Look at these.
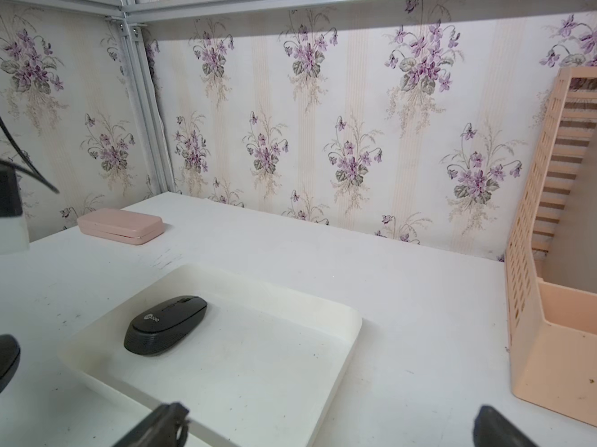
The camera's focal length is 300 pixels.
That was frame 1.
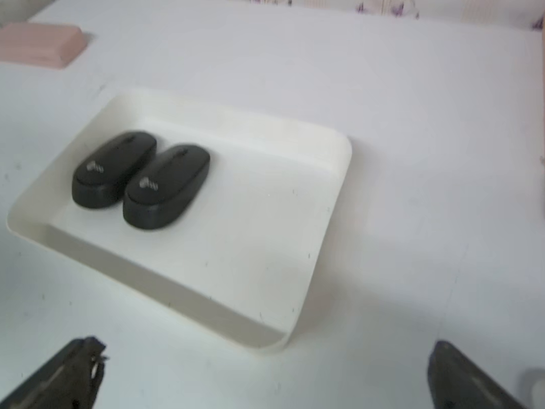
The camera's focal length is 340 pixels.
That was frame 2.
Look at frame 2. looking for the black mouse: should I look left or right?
left
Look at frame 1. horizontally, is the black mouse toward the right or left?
left
